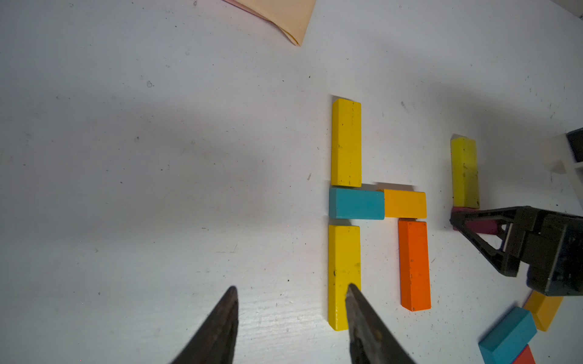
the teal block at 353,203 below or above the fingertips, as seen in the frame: above
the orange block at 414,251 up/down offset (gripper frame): down: 8.4 centimeters
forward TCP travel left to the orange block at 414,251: 10.8 centimeters
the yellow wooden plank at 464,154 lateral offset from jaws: right: 23.4 centimeters
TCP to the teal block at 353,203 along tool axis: 11.5 centimeters
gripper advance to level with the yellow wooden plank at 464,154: 19.5 centimeters
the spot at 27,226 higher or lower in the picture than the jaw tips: higher
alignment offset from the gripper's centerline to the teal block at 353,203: right: 6.5 centimeters and down: 2.9 centimeters
